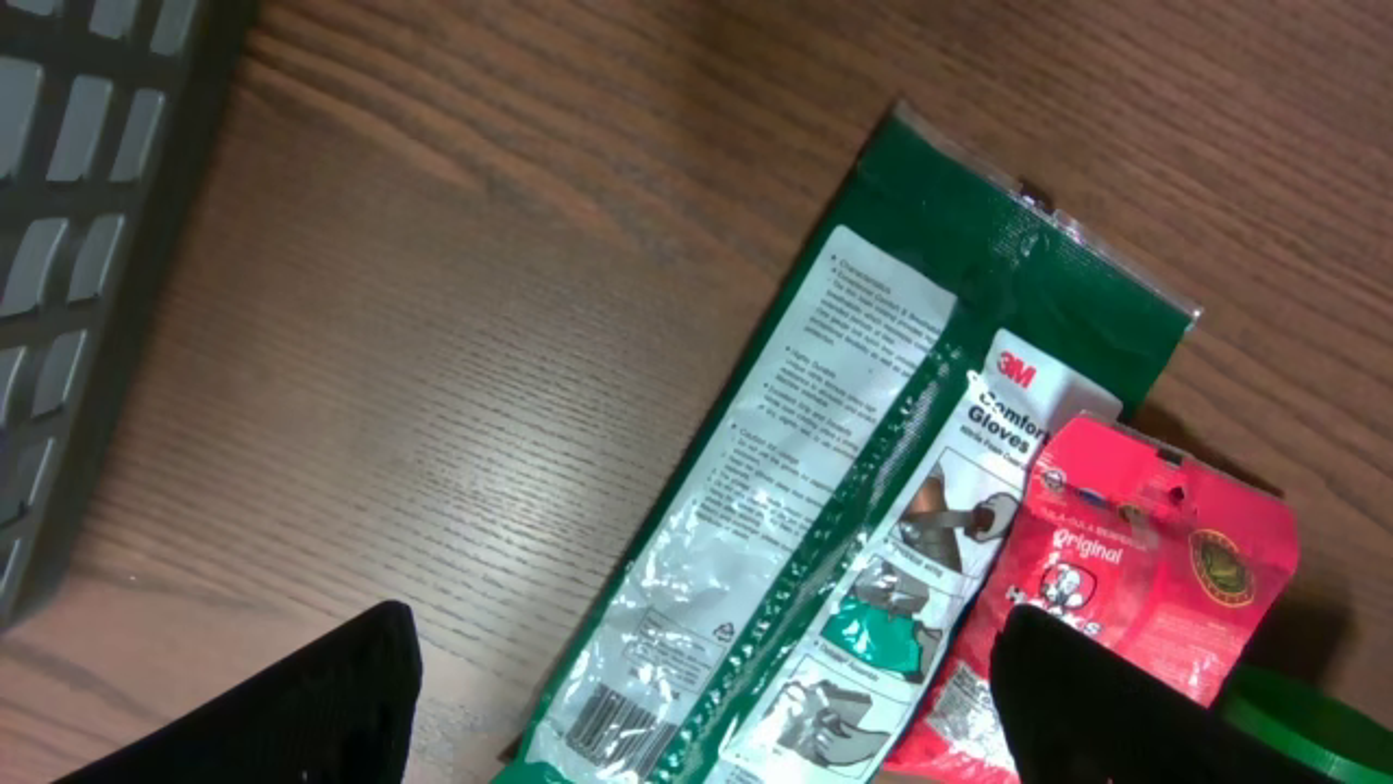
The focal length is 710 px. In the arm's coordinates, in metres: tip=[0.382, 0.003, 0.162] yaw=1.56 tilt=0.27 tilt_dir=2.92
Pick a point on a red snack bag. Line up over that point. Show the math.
Red snack bag: at (1148, 552)
Where the gripper would land: (672, 395)
Gap right in the image ≈ 0.169 m
Gap up in the image ≈ -0.050 m
Image right, in the arm's axes = (cos(yaw), sin(yaw)) = (cos(1.56), sin(1.56)) = (0.011, 1.000)
Image up, in the arm's axes = (-sin(yaw), cos(yaw)) = (-1.000, 0.011)
Move = gap right × image right + gap up × image up = 0.169 × (0.011, 1.000) + (-0.050) × (-1.000, 0.011) = (0.052, 0.168) m
Goal = tip + move = (0.382, 0.003) + (0.052, 0.168) = (0.434, 0.171) m
Distance to move = √(0.052² + 0.168²) = 0.176 m
Already lined up (within 0.02 m)? 0.176 ≥ 0.02, so no
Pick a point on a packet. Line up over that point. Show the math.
Packet: at (960, 327)
Where the gripper would land: (672, 395)
Gap right in the image ≈ 0.102 m
Gap up in the image ≈ 0.027 m
Image right, in the arm's axes = (cos(yaw), sin(yaw)) = (cos(1.56), sin(1.56)) = (0.011, 1.000)
Image up, in the arm's axes = (-sin(yaw), cos(yaw)) = (-1.000, 0.011)
Move = gap right × image right + gap up × image up = 0.102 × (0.011, 1.000) + 0.027 × (-1.000, 0.011) = (-0.026, 0.102) m
Goal = tip + move = (0.382, 0.003) + (-0.026, 0.102) = (0.356, 0.105) m
Distance to move = √((-0.026)² + 0.102²) = 0.105 m
Already lined up (within 0.02 m)? 0.105 ≥ 0.02, so no
